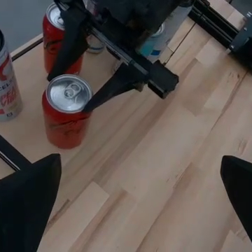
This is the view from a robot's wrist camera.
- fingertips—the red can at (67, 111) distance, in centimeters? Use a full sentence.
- The gap from the gripper tips to the red can at (67, 111) is around 17.9 cm.
